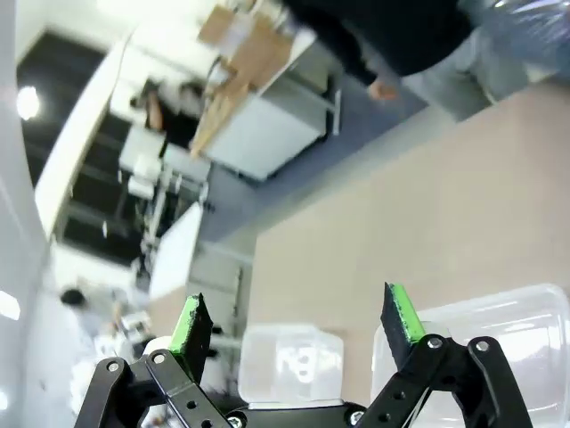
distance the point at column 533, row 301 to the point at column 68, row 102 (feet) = 13.9
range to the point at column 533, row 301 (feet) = 1.3
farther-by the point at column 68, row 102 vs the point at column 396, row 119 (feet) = 4.1
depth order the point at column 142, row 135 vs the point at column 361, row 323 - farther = point at column 142, row 135
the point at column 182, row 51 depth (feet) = 10.4
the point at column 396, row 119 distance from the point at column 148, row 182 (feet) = 8.2
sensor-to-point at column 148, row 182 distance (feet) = 10.3
